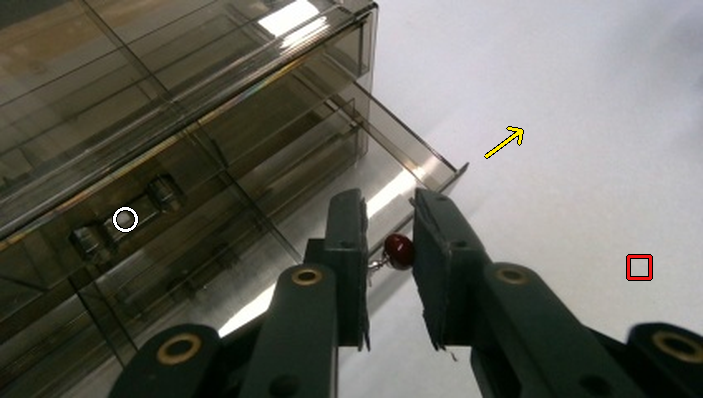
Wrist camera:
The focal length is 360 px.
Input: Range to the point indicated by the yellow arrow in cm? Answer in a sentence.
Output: From the lens, the point indicated by the yellow arrow is about 24.3 cm away.
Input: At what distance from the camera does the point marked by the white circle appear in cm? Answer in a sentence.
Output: From the lens, the point marked by the white circle is about 11.4 cm away.
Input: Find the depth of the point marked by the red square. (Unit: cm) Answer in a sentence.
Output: Seen from the camera, the point marked by the red square lies at a depth of 19.9 cm.
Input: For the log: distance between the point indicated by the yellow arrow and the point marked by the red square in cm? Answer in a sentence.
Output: The straight-line distance between the point indicated by the yellow arrow and the point marked by the red square is 10.6 cm.
